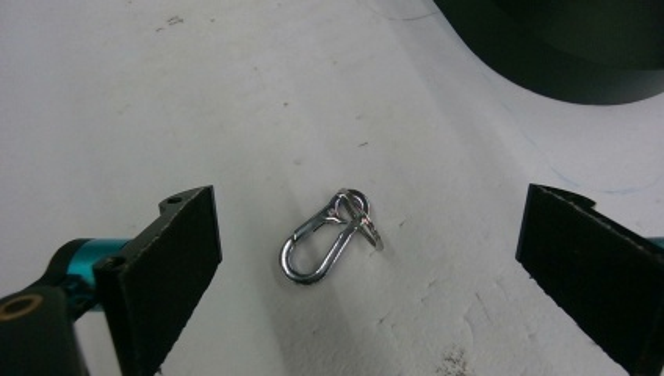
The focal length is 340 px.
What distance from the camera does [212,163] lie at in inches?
6.39

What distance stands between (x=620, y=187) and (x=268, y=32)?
193 millimetres

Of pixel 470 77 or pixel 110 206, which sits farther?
pixel 470 77

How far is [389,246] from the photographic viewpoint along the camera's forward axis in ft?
0.495

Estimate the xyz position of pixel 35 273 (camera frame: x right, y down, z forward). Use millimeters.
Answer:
(-129, 37, 147)

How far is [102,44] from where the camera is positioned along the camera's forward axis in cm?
18.3

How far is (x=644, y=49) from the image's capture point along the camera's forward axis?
18.2 centimetres

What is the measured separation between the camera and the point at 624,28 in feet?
0.610

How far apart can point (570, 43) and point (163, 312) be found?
22.5 centimetres

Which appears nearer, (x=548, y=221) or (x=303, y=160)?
(x=548, y=221)

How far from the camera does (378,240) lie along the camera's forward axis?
5.96 inches

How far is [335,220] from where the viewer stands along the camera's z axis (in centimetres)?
14.9

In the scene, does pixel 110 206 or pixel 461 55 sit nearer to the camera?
pixel 110 206

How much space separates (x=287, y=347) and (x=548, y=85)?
0.570ft

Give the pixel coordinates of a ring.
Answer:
(328,235)

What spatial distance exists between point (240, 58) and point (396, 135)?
92 millimetres

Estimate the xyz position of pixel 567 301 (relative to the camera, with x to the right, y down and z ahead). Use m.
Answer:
(0.056, 0.027, 0.080)

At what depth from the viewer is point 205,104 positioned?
0.172 m
